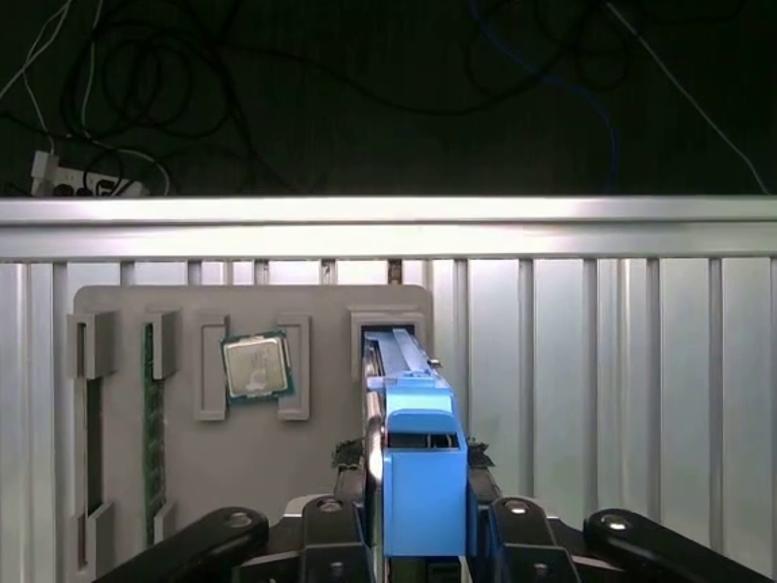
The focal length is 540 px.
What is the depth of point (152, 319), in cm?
28.5
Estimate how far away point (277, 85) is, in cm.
111.4
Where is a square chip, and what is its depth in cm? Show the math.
Pixel: (257, 367)
Endpoints: (225, 371), (288, 361)
Span in the image = √((288 - 225)² + (371 - 361)²) = 64 px
Real span ≈ 3.6 cm
Depth = focal length · real span / span in the image = 540 · 3.6 / 64 = 30.4 cm
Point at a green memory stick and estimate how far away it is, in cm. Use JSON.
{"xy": [150, 422], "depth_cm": 28.7}
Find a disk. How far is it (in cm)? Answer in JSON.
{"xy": [419, 476], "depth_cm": 13.0}
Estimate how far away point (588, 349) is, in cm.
32.5
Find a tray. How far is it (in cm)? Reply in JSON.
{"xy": [122, 314], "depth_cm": 30.6}
